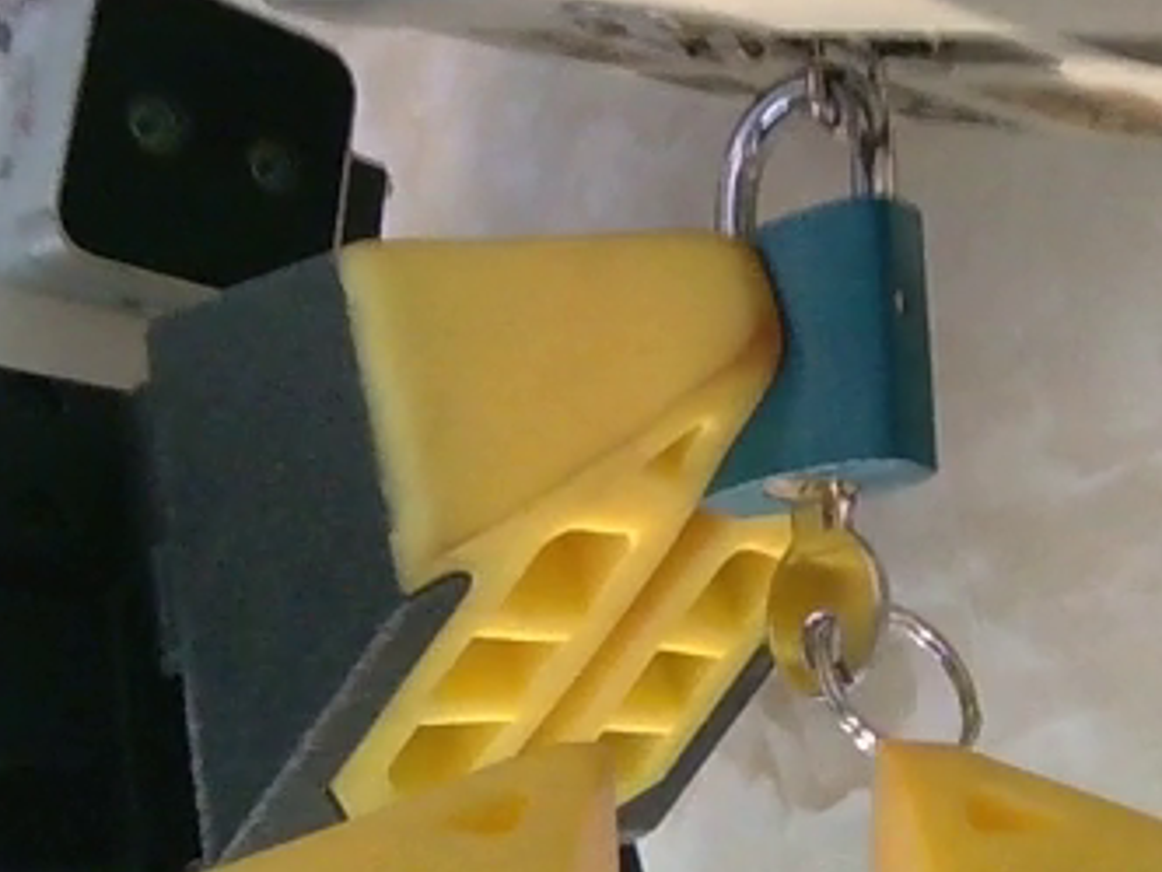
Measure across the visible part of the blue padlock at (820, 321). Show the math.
Actual size ~ 3.8 cm
Endpoints: (820, 68), (820, 488)
Size in the image = 488 - 68 = 420 px
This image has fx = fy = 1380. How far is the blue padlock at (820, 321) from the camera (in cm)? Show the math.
Distance = focal length * actual size / size in the image = 1380 * 3.8 / 420 = 12.5 cm
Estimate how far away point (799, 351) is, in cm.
12.0
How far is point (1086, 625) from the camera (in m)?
0.172
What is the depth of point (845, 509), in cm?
11.9
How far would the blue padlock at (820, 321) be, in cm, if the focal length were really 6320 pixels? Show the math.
Distance = focal length * actual size / size in the image = 6320 * 3.8 / 420 = 57.2 cm
